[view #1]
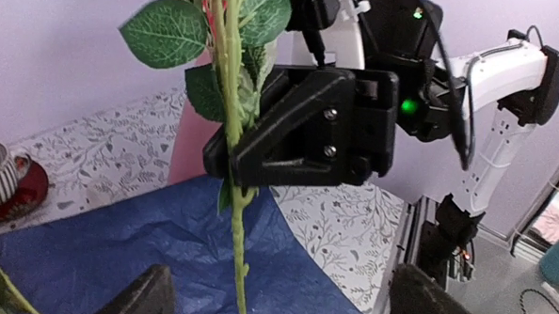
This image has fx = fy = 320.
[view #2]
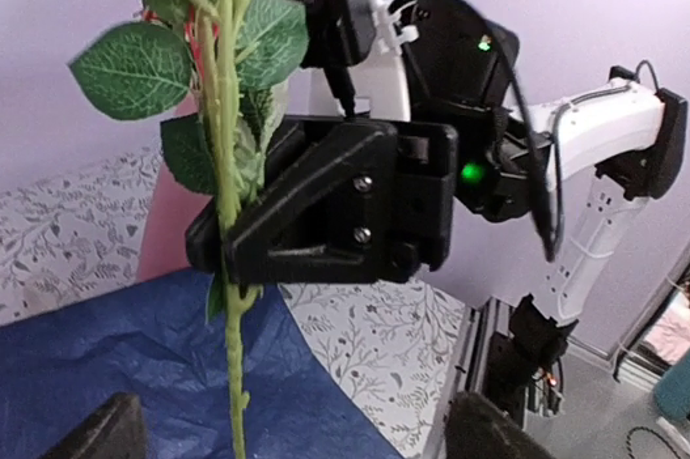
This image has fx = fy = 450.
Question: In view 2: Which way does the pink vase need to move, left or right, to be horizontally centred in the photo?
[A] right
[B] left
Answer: A

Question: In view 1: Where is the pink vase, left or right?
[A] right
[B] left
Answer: B

